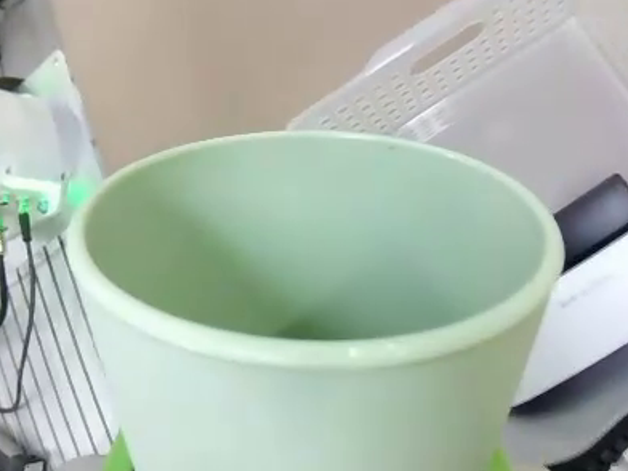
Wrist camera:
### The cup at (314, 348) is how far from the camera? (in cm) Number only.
6.2

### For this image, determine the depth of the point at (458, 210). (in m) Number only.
0.112

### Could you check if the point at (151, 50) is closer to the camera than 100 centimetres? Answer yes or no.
yes

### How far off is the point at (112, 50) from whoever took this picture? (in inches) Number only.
19.5

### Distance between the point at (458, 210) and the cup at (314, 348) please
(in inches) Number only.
2.4

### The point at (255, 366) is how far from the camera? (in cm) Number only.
6.1

